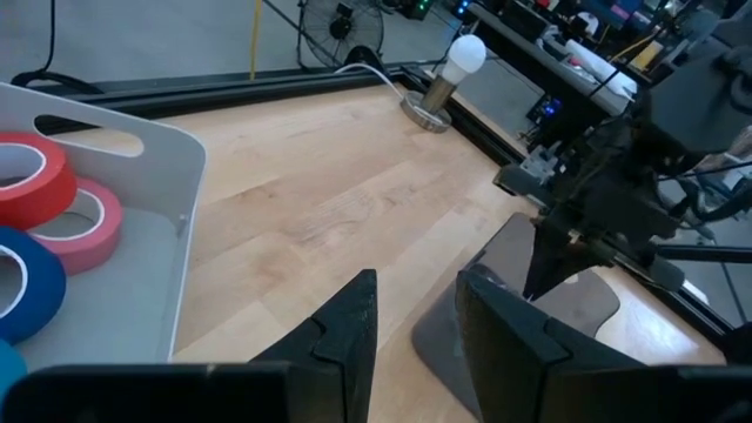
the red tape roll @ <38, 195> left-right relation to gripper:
left
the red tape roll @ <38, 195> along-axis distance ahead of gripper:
10.5 centimetres
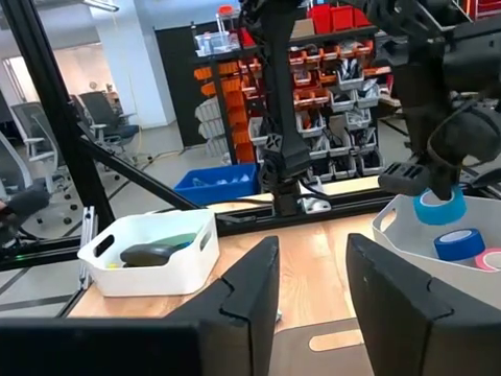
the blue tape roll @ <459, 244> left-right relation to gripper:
right
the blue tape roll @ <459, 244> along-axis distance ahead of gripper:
30.2 centimetres
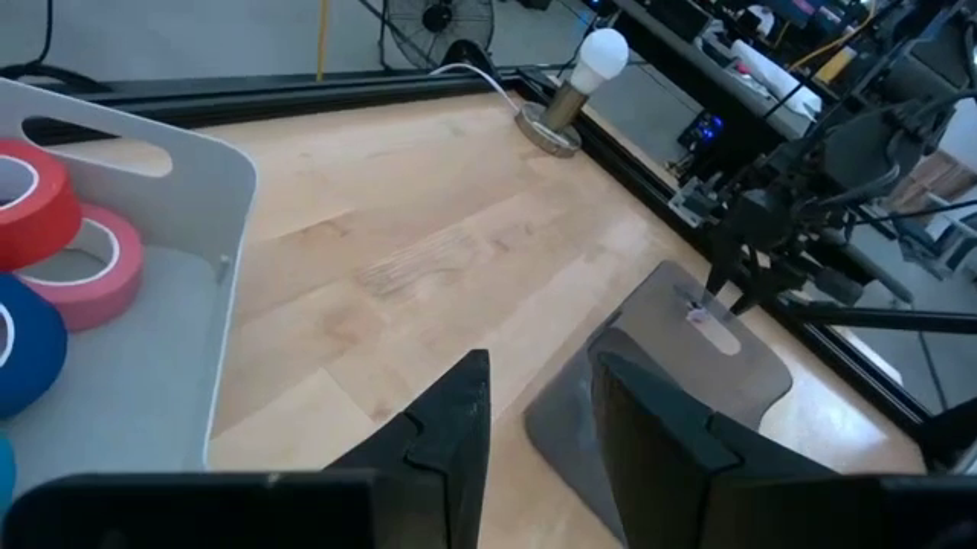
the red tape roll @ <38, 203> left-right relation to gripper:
left
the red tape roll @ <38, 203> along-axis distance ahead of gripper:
10.8 centimetres
